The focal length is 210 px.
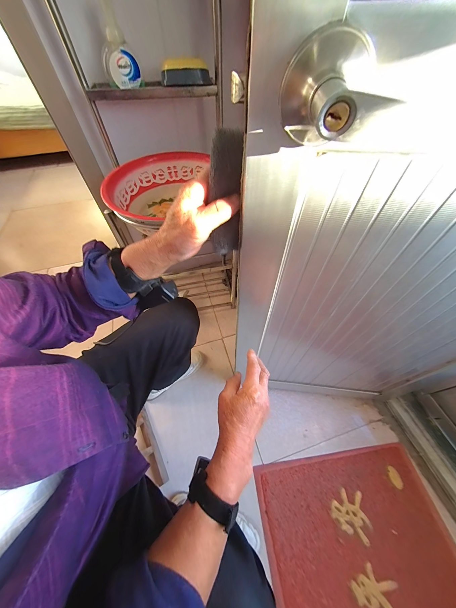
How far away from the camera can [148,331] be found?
0.494 metres

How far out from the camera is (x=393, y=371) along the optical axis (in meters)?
0.590

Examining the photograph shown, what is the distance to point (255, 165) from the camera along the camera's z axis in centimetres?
20.5

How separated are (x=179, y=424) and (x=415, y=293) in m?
0.842

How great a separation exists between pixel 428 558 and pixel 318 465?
33.7 cm

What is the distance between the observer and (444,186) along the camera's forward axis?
0.679ft

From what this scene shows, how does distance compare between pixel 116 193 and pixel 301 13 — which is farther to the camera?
pixel 116 193

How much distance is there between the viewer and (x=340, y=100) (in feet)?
0.394

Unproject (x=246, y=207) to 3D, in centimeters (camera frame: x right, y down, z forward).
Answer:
(2.1, -11.2, 24.0)

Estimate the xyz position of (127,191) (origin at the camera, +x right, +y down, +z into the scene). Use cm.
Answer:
(-33.5, -37.4, 69.5)

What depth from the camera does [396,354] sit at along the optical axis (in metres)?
0.503

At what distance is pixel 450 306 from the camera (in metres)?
0.348

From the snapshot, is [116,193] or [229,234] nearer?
[229,234]

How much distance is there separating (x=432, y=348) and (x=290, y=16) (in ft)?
1.959

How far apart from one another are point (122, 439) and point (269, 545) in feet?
2.118

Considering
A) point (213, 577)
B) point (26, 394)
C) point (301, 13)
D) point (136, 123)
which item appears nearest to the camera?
point (301, 13)

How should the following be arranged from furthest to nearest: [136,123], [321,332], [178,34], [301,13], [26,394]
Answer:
[136,123], [178,34], [321,332], [26,394], [301,13]

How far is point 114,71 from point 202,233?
2.105 ft

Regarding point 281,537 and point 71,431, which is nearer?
point 71,431

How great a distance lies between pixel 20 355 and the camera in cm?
21.8

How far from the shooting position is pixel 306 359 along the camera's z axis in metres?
0.597

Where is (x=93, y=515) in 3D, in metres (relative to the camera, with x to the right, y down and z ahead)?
(-0.176, 0.275, 0.272)

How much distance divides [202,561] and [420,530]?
81.9 cm
